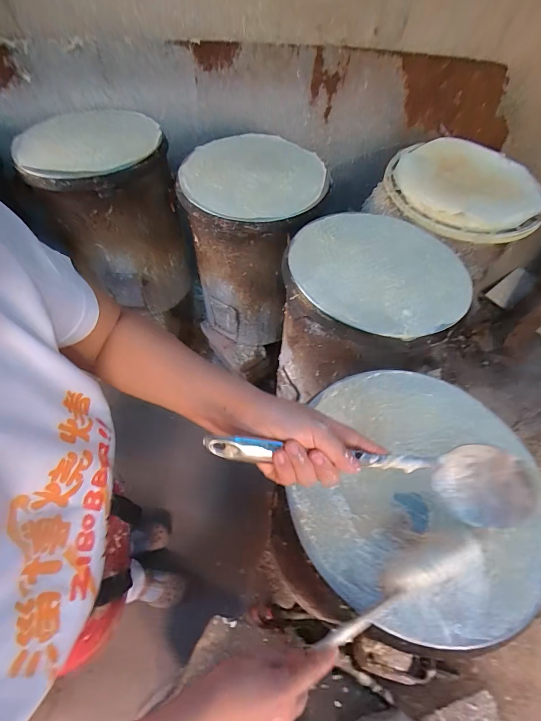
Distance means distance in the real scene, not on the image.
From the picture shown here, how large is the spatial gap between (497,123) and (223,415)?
123.0cm

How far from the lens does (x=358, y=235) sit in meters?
0.777

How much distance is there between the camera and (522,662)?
3.569 ft

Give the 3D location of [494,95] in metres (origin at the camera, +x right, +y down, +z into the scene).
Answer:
(0.623, -0.739, 0.988)

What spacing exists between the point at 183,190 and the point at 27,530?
2.816 feet

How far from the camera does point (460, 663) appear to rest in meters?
1.053

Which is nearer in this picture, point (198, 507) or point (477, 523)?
point (477, 523)

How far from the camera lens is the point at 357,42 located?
103.3 cm

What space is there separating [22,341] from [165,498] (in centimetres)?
114.7

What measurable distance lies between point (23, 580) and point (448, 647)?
17.54 inches

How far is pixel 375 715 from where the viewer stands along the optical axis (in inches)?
17.52

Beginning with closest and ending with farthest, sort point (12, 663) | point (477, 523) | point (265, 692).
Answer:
point (12, 663) < point (265, 692) < point (477, 523)

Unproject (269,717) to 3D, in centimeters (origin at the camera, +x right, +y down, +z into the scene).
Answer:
(-0.1, 32.3, 32.2)

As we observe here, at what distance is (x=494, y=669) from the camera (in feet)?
3.475

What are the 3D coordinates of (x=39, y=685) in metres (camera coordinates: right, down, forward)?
(-0.155, 0.218, 0.238)

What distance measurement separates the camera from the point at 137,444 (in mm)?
1234

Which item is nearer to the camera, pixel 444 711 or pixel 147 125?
pixel 444 711

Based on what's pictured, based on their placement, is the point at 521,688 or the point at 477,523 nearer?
the point at 477,523

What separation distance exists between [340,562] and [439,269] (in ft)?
1.980

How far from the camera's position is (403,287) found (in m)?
0.692

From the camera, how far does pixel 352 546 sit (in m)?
0.457

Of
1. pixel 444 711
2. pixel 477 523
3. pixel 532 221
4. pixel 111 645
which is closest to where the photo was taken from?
pixel 477 523

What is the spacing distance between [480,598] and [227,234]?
80.5 cm
